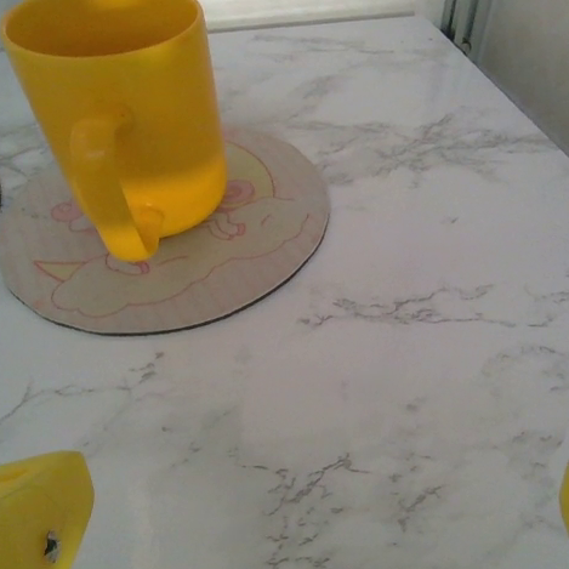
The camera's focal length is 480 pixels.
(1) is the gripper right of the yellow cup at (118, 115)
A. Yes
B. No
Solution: A
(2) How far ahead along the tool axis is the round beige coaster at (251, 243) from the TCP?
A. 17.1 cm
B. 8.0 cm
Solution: A
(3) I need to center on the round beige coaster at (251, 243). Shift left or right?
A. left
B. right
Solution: A
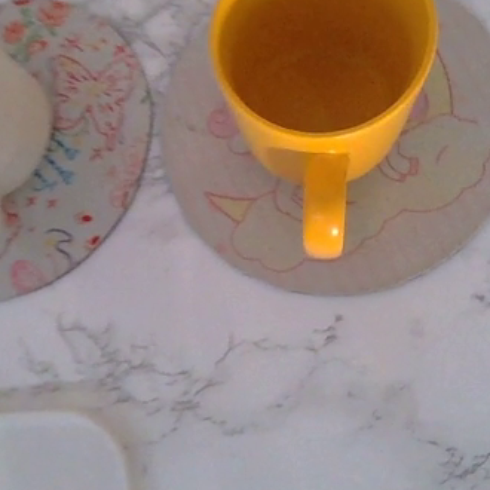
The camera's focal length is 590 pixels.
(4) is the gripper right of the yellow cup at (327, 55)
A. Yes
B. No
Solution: B
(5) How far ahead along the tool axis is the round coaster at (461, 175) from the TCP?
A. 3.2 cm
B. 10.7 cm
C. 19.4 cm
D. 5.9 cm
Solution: C
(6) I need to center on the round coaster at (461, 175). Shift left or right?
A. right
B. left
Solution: A
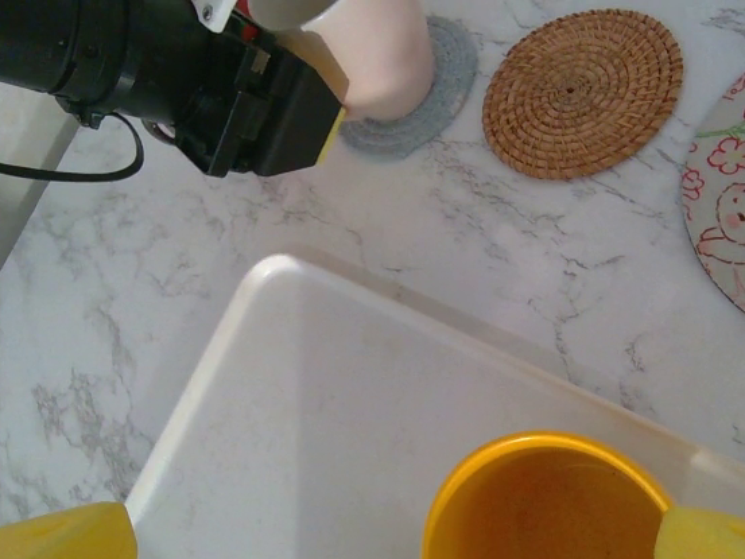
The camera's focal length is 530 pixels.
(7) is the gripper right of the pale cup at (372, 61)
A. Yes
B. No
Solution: A
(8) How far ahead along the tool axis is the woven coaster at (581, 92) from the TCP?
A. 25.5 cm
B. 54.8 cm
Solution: A
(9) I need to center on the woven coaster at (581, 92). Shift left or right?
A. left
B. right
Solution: B
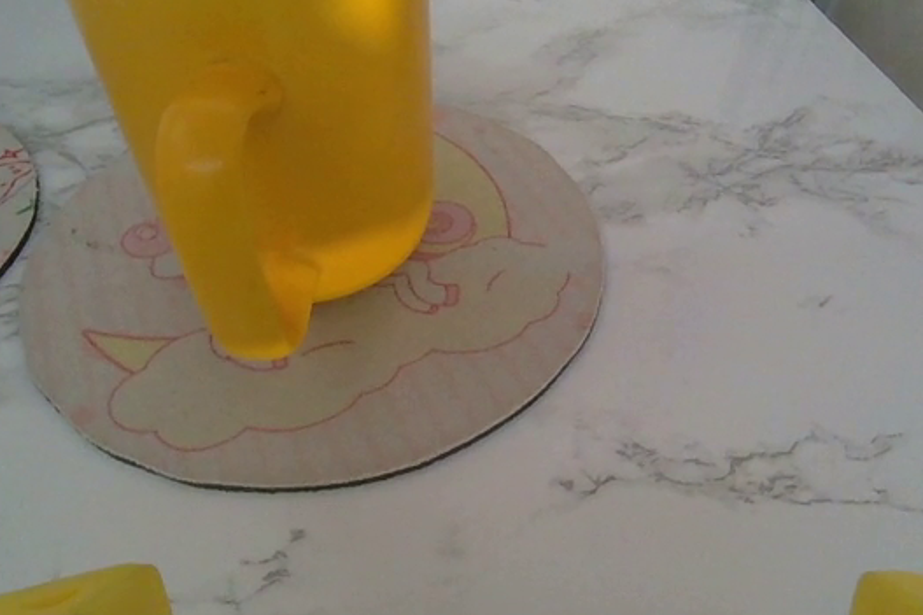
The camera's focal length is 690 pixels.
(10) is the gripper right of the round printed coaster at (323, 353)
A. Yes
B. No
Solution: A
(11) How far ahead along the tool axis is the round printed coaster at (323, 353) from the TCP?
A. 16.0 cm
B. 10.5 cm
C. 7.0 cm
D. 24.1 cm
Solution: B
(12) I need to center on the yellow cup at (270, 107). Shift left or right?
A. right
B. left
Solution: B
